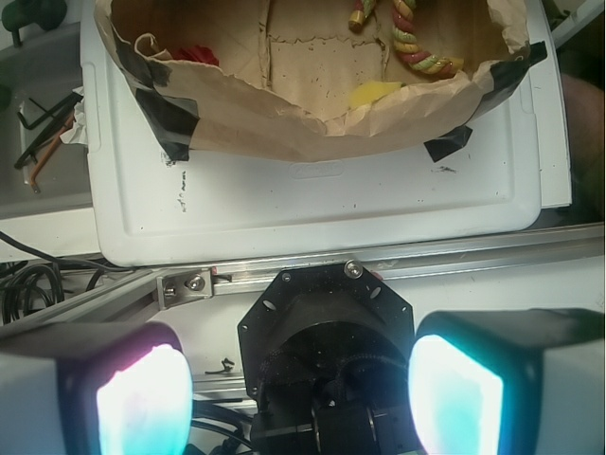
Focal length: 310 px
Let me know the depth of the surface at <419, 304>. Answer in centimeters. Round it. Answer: 27 centimeters.
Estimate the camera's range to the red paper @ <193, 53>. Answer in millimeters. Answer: 273 millimeters.
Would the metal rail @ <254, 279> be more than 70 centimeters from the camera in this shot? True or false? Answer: False.
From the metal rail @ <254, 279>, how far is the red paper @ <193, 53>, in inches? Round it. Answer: 8 inches.
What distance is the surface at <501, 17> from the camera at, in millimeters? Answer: 169 millimeters.
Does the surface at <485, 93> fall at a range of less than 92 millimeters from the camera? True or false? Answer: False.
